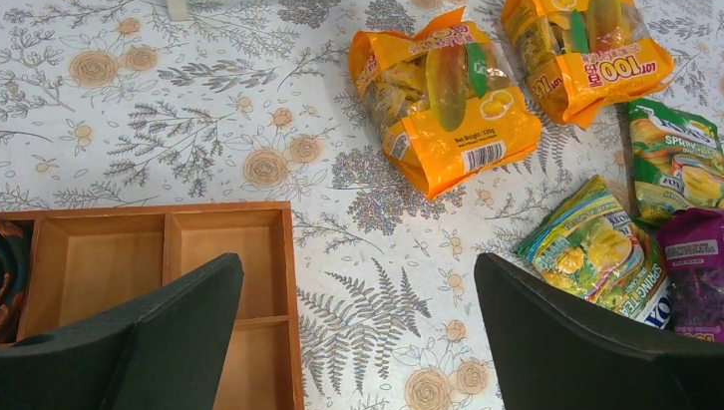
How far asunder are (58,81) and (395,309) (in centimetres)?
35.7

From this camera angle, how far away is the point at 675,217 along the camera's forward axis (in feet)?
1.340

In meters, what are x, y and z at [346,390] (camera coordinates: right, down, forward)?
(-0.012, 0.146, 0.337)

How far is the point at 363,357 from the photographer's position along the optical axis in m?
0.348

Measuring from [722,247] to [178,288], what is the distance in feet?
1.440

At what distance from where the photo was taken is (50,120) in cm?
36.4

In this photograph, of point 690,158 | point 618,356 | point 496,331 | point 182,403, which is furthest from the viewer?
point 690,158

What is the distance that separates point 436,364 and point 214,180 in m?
0.246

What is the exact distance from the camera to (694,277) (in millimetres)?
376

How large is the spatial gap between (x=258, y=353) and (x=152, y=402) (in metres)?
0.258

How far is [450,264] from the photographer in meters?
0.390

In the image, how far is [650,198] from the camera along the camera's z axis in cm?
43.6

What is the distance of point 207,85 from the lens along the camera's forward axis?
0.405m

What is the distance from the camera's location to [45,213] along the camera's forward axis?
11.49 inches

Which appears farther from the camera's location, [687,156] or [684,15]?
[684,15]

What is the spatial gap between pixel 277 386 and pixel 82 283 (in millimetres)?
166

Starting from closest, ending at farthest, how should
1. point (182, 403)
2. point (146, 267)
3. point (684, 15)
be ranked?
point (182, 403)
point (146, 267)
point (684, 15)

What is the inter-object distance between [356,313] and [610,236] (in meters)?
0.252

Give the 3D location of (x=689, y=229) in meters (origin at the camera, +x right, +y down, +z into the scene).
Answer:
(0.304, 0.023, 0.390)

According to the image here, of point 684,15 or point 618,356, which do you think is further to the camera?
point 684,15

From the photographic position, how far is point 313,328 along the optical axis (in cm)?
34.8

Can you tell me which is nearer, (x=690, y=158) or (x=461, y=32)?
(x=461, y=32)

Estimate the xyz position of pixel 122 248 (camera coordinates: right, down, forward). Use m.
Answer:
(-0.188, 0.034, 0.336)
